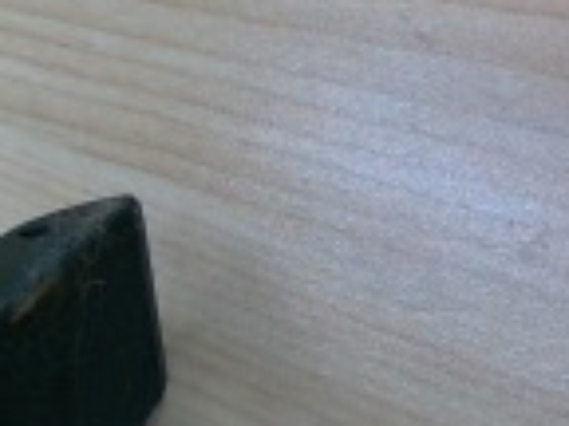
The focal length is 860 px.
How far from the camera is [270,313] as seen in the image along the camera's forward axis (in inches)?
4.04

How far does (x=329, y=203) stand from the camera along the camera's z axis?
0.351 feet

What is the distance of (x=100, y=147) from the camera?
0.385ft

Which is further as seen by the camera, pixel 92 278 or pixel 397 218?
pixel 397 218

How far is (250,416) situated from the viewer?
3.86 inches

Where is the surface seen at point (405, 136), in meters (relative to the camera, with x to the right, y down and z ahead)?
(0.015, -0.010, 0.108)

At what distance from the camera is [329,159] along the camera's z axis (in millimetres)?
109

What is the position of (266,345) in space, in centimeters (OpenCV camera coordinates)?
(-0.1, 1.5, 10.1)

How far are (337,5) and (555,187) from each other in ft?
0.131

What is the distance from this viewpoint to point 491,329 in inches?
3.76

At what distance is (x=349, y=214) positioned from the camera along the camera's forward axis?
0.346 ft

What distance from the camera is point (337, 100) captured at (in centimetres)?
11.3

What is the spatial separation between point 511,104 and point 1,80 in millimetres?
67

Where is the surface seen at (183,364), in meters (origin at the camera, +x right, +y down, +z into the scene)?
(-0.011, 0.017, 0.103)

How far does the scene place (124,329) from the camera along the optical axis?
0.082m

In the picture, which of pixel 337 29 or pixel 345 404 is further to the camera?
pixel 337 29

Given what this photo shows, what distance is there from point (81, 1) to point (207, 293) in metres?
0.049

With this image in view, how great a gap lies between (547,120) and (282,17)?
3.9 cm

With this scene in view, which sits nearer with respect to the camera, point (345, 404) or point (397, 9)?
point (345, 404)

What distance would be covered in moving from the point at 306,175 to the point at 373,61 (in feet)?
0.061

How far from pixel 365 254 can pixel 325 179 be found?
1.1 centimetres
